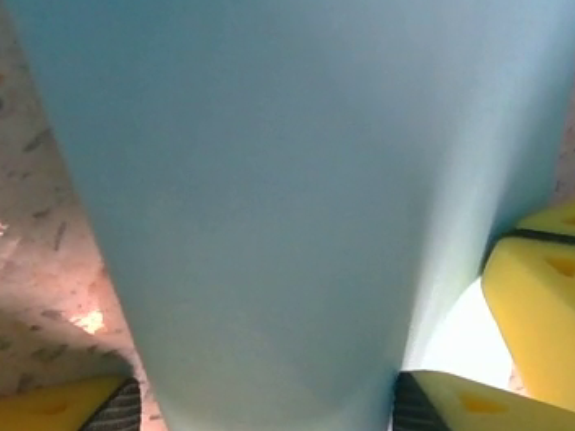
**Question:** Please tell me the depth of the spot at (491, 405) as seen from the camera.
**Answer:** 0.079m.

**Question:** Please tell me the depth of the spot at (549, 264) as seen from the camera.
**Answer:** 0.118m.

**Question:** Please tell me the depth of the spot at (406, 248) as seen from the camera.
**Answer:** 0.104m.

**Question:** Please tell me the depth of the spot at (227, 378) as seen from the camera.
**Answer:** 0.097m.

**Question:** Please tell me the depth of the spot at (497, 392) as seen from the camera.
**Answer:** 0.083m.

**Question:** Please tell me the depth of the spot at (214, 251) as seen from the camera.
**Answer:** 0.082m.

